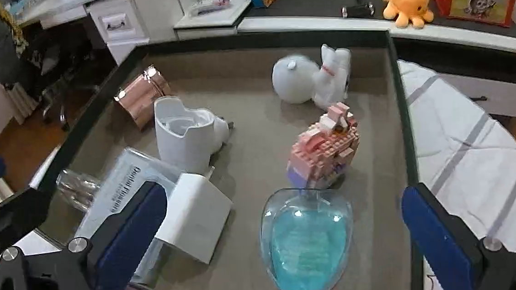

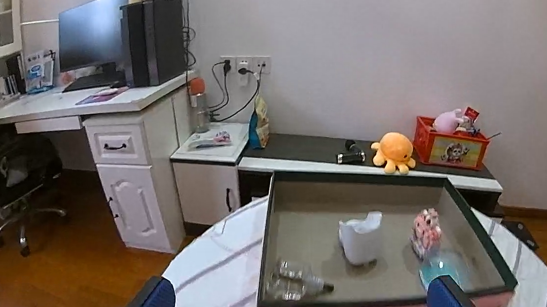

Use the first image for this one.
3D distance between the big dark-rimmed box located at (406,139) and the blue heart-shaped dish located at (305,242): 0.09 meters.
